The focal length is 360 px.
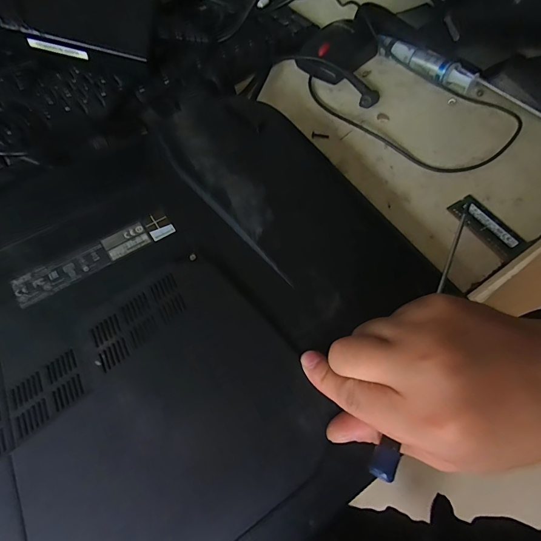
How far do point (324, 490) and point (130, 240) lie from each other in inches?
7.71

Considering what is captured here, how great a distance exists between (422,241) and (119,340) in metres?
0.247

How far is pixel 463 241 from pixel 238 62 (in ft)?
0.966

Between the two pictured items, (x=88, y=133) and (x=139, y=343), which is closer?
(x=139, y=343)

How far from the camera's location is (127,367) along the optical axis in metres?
0.212

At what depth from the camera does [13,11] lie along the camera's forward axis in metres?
0.309

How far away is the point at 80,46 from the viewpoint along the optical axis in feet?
1.082

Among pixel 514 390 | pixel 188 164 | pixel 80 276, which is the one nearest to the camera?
pixel 514 390

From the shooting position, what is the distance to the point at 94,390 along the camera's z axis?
0.679ft

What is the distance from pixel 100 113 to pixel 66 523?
0.330 meters

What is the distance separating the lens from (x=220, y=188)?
0.874 ft

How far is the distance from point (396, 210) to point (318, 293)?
0.448 ft

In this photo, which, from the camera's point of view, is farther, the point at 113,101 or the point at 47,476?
the point at 113,101

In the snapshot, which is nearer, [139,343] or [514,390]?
[514,390]

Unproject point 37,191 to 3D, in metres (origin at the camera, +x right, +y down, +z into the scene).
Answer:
(-0.183, -0.062, 0.287)

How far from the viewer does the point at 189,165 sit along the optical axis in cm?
27.5

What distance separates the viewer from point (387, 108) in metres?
0.383

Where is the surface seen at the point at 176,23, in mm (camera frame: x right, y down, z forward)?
(-105, -273, 404)

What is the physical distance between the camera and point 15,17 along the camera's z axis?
31.1 centimetres

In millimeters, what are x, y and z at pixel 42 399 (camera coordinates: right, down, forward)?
(-129, 73, 207)

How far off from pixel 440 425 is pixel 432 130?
313mm

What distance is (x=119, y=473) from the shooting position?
0.190 metres

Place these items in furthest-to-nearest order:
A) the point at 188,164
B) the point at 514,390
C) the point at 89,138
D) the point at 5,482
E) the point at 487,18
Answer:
the point at 487,18 → the point at 89,138 → the point at 188,164 → the point at 5,482 → the point at 514,390
